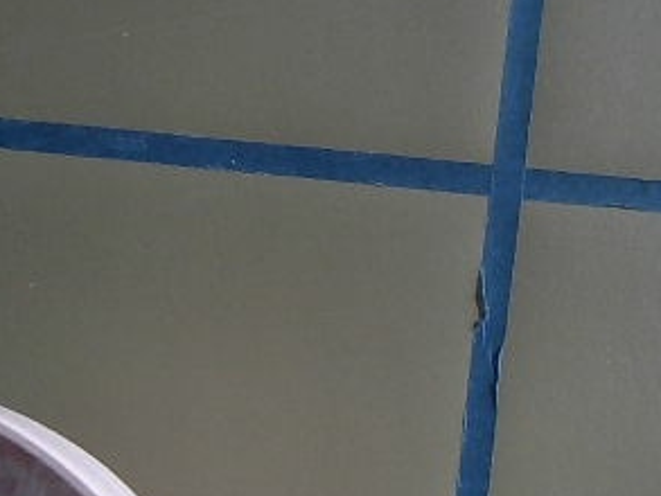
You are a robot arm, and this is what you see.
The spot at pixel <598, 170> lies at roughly 32.6 cm from the camera.
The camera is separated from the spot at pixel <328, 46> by 33.8 cm.
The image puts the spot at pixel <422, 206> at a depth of 33.2 cm.
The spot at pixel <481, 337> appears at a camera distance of 32.8 cm.
